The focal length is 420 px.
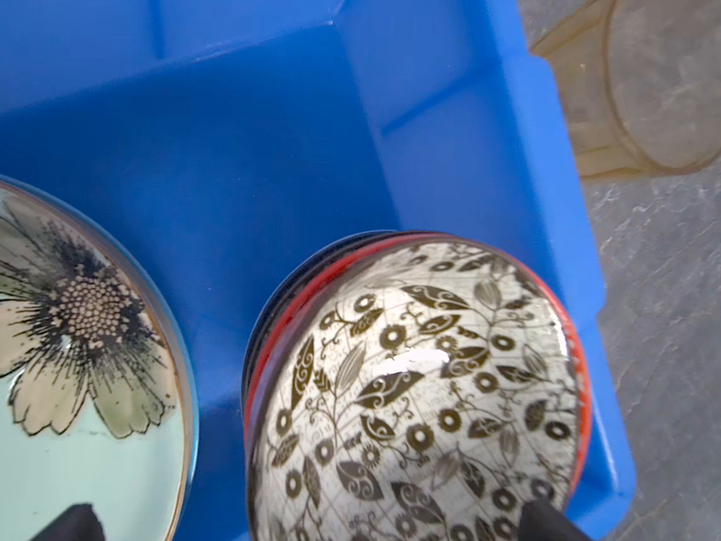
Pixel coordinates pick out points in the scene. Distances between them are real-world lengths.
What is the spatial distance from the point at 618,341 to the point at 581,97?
193 mm

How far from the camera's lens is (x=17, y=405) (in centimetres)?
14.7

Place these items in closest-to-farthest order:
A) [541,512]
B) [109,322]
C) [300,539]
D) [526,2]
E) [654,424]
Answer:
[541,512], [300,539], [109,322], [526,2], [654,424]

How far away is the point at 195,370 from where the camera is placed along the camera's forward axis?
0.20 meters

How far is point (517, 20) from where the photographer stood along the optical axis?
0.15 meters

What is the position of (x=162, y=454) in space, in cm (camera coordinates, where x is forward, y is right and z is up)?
(16.1, -8.1, -7.0)

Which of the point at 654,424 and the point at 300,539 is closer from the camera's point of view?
the point at 300,539

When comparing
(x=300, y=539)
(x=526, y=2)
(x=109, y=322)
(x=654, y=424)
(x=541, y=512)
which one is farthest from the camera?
(x=654, y=424)

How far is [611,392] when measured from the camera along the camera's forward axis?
17.6 centimetres

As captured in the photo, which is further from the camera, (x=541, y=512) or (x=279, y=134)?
(x=279, y=134)

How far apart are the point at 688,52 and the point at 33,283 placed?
0.28 meters

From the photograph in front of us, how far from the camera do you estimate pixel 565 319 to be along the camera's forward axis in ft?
0.50

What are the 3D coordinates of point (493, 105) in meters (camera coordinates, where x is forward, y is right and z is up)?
(0.162, 0.045, 0.054)

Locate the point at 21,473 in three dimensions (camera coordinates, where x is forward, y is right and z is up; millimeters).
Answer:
(147, -133, -74)

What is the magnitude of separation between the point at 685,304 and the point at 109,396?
1.252ft

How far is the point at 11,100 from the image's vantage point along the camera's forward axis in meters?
0.16

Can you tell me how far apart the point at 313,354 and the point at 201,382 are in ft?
0.27

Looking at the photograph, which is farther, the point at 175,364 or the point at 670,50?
the point at 670,50

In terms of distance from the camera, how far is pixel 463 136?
17.9cm

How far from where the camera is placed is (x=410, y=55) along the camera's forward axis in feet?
0.62

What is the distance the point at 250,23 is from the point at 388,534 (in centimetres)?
20.6

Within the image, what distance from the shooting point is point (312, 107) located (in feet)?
0.73

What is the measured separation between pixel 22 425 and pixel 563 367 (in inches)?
7.94
